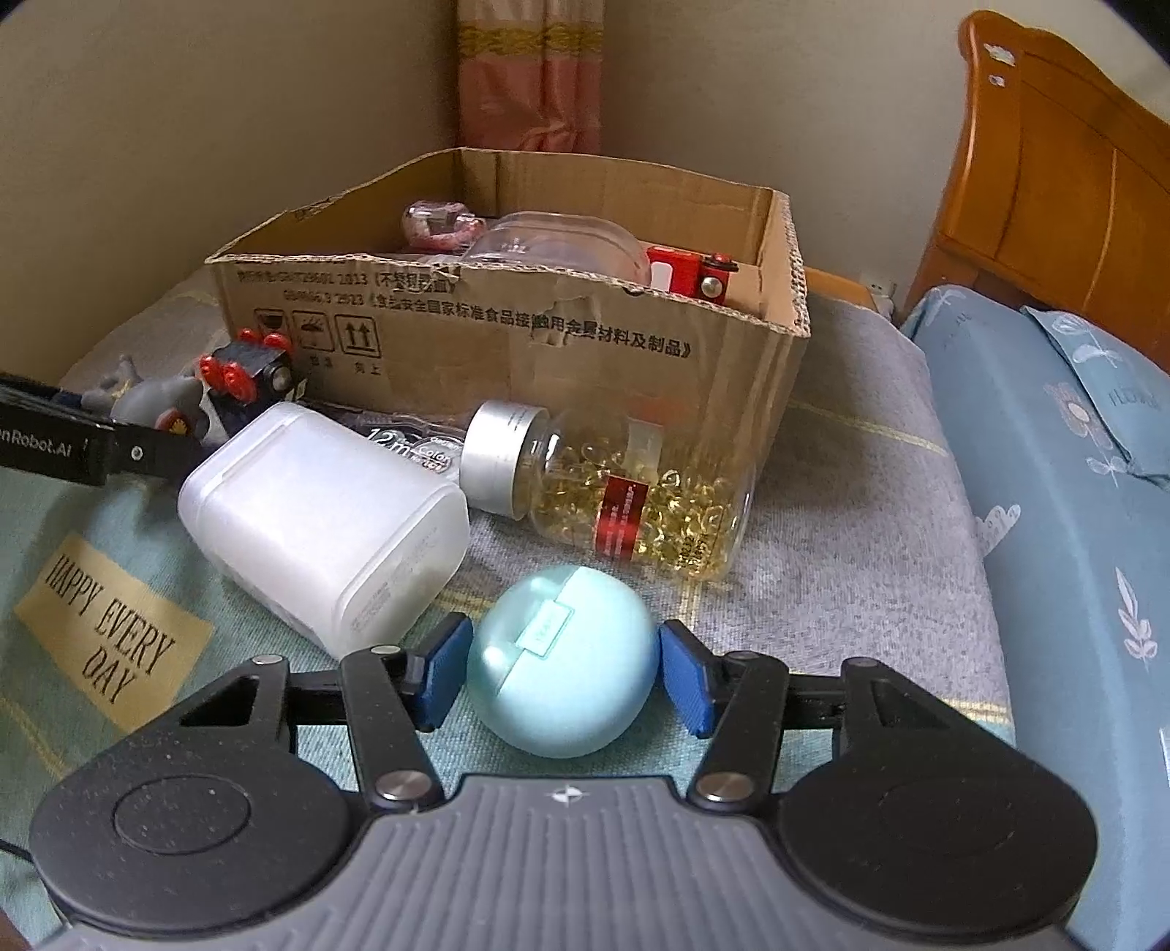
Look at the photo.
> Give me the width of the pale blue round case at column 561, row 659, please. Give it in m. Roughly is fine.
0.05 meters
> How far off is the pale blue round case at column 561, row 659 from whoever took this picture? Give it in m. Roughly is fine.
0.13 meters
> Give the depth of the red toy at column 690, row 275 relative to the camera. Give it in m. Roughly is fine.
0.25 meters
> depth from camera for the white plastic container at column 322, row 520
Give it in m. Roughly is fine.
0.14 meters
